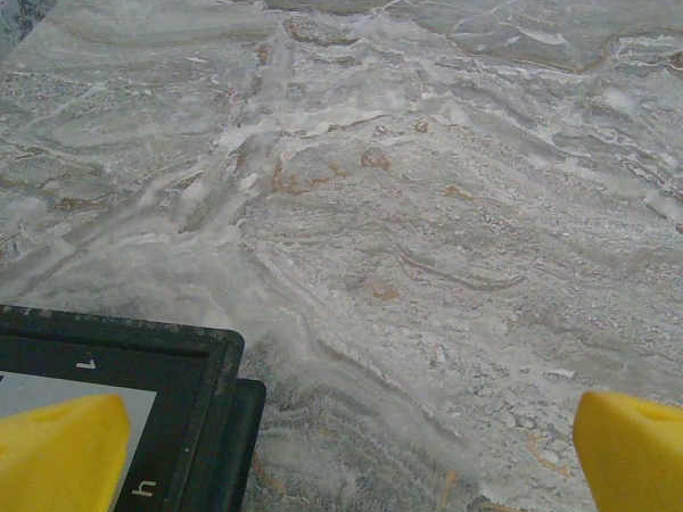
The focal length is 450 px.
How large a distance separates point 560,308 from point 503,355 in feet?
0.103

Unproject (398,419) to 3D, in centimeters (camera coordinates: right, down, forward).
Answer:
(1.9, 5.3, 14.6)

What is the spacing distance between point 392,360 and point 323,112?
5.61 inches

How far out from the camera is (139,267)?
0.603 ft

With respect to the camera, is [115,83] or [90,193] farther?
[115,83]

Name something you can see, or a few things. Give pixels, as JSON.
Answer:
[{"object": "black checkered board", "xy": [167, 377]}]

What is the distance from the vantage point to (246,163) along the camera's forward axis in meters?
0.218

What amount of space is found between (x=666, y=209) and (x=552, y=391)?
4.23 inches

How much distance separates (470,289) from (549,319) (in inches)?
1.19

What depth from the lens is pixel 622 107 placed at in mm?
236

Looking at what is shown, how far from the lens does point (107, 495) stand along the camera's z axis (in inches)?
3.45

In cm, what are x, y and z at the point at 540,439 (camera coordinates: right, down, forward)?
(6.3, 5.9, 14.1)

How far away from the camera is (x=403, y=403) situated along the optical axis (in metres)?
0.149

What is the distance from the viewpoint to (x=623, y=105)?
0.237 metres

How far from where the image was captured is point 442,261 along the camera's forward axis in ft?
0.597

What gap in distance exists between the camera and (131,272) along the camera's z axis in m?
0.182

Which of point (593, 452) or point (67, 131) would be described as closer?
point (593, 452)

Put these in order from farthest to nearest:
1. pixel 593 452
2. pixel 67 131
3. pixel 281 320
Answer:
1. pixel 67 131
2. pixel 281 320
3. pixel 593 452
